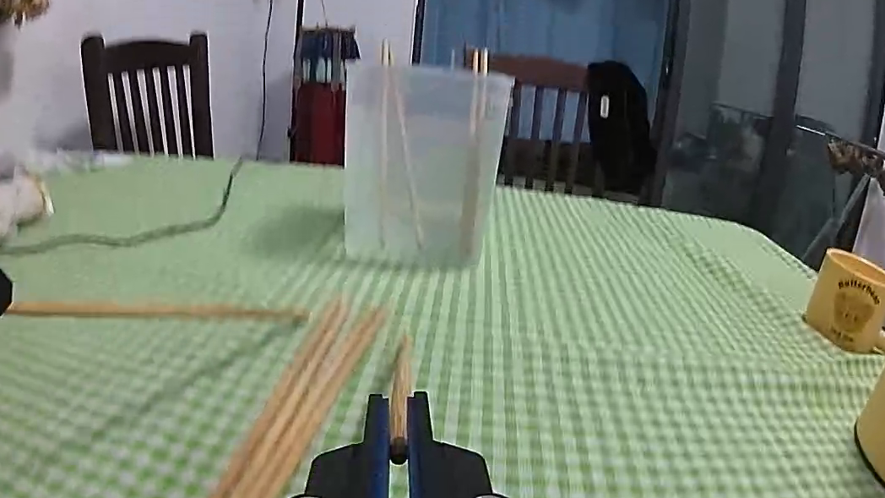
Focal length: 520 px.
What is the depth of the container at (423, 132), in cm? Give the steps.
True size ≈ 13.2 cm
Edge pixels: (346, 159), (495, 172)
Size in the image = √((495 - 346)² + (172 - 159)²) = 150 px
Distance = focal length × true size / size in the image = 520 × 13.2 / 150 = 45.8 cm
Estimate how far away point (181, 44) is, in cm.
105.4
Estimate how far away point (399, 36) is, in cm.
188.2
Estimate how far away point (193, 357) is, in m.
0.31
